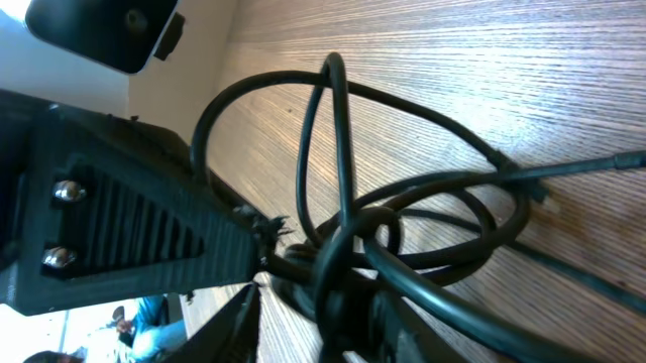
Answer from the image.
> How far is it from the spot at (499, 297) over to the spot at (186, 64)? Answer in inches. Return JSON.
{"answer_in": 27.0}
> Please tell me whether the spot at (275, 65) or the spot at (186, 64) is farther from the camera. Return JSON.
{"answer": "spot at (186, 64)"}
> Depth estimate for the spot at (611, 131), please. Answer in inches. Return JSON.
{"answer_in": 5.4}
